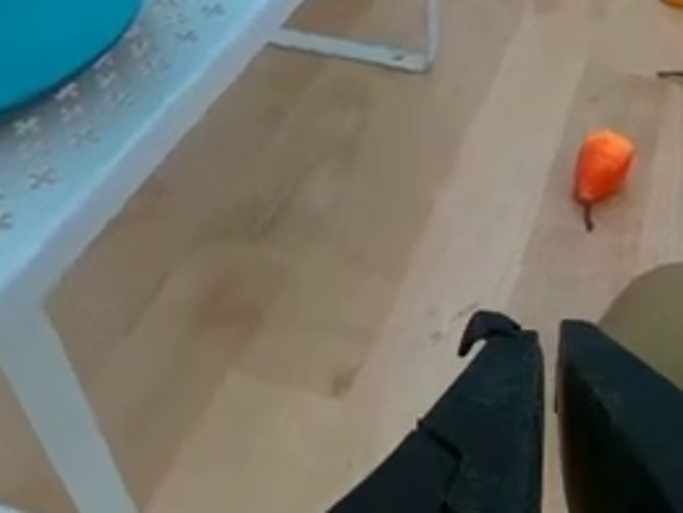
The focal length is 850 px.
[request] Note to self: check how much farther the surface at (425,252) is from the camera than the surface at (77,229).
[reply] About 17.2 cm.
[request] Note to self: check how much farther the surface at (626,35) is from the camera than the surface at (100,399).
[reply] About 15.5 cm.
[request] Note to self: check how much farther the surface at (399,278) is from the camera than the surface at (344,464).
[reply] About 5.9 cm.
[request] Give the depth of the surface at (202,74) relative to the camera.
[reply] About 23.7 cm.
